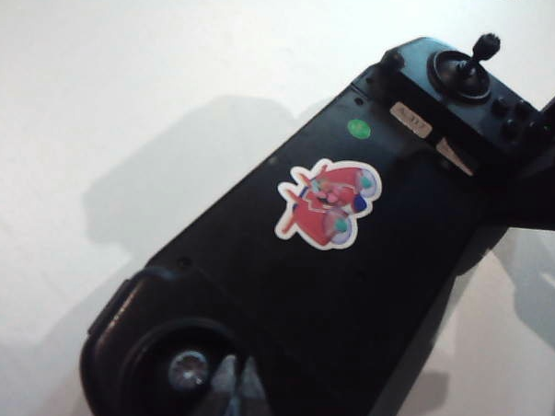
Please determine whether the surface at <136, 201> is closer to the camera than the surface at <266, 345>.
no

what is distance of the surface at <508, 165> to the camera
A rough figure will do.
roughly 18 centimeters

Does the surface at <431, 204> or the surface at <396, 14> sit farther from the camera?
the surface at <396, 14>

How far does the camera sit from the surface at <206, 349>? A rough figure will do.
roughly 11 centimeters

